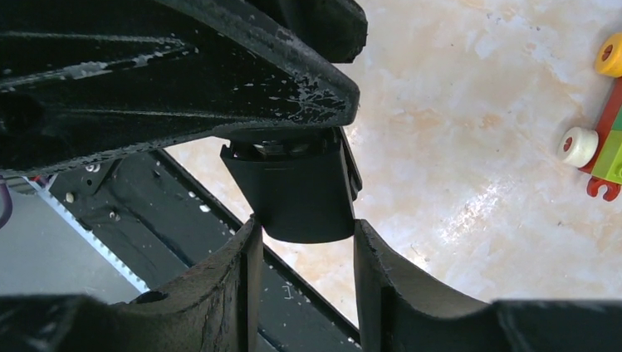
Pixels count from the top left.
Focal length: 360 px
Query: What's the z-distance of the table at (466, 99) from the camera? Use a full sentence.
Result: The image puts the table at (466, 99) at a depth of 10.7in.
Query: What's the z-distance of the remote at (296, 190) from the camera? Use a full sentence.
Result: The image puts the remote at (296, 190) at a depth of 5.0in.
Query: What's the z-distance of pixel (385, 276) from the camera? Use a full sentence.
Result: The image puts pixel (385, 276) at a depth of 3.4in.
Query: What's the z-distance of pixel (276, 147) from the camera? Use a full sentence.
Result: The image puts pixel (276, 147) at a depth of 4.6in.
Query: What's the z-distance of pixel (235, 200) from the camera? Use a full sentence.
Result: The image puts pixel (235, 200) at a depth of 13.3in.
